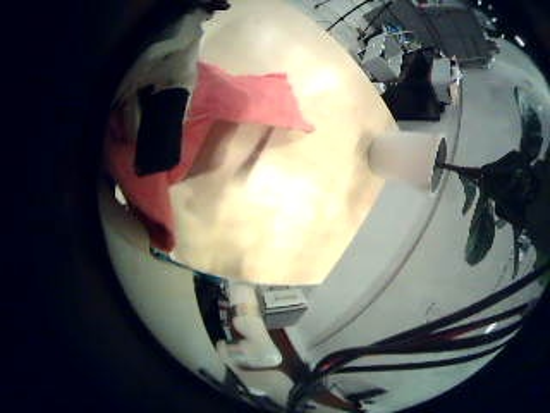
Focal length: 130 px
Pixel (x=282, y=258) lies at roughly 14 inches from the camera.
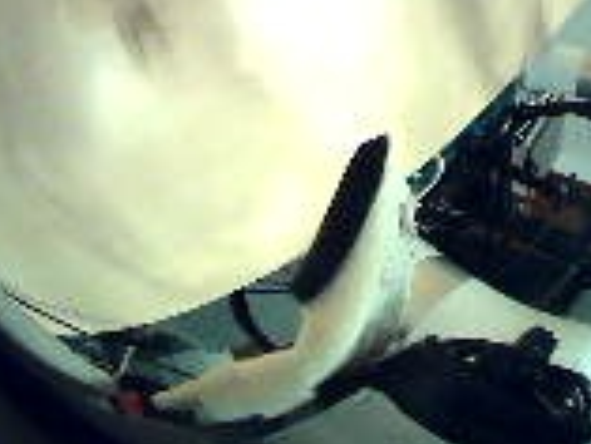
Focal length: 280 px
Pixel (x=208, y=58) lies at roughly 6 inches from the camera.
